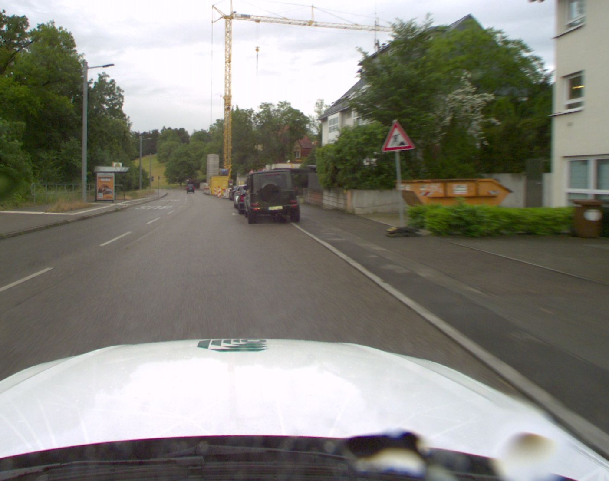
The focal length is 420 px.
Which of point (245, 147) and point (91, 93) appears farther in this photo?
point (245, 147)

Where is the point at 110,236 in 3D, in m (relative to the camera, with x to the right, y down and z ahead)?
(-5.80, -0.06, 11.86)

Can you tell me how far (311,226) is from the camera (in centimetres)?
1446

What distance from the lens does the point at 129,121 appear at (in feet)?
235

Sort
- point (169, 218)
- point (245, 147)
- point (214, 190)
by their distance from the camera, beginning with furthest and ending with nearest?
point (245, 147), point (214, 190), point (169, 218)

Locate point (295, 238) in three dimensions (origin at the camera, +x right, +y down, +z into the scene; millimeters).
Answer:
(-337, -92, 11819)

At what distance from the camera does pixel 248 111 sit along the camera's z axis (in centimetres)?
7343

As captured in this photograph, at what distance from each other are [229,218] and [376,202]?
644cm

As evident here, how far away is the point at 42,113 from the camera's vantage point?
3445 centimetres

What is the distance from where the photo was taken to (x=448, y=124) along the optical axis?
19.8m

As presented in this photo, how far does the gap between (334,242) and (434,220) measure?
2.78m

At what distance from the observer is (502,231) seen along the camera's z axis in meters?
11.9

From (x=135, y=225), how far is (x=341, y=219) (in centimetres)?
786

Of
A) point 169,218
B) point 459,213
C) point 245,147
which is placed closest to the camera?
point 459,213

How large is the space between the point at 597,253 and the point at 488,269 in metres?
3.23

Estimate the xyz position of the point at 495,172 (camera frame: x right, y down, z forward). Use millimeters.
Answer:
(8316, -3126, 20661)

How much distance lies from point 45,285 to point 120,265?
1.71 meters

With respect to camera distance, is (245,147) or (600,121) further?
(245,147)

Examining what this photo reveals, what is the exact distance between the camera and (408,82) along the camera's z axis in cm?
1873

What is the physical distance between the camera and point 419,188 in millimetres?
15965

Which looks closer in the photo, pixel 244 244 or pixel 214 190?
pixel 244 244

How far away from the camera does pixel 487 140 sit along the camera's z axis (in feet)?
65.7

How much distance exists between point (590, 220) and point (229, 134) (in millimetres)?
64429
